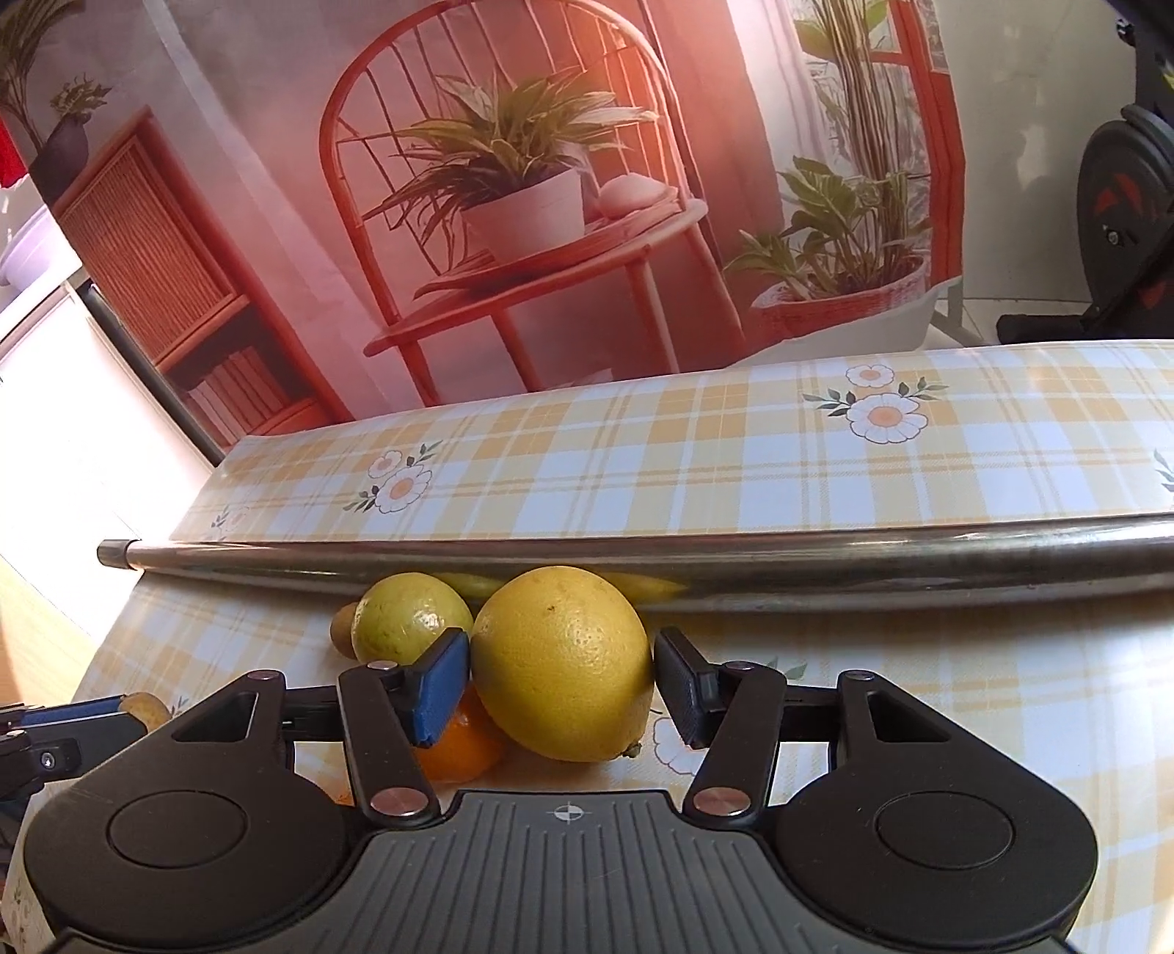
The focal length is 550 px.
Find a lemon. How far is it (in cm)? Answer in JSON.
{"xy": [560, 643], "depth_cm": 12.7}
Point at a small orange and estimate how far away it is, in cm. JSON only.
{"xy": [470, 746], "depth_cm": 16.2}
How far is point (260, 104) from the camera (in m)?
0.398
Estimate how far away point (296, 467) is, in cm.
40.8
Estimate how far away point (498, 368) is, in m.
0.693
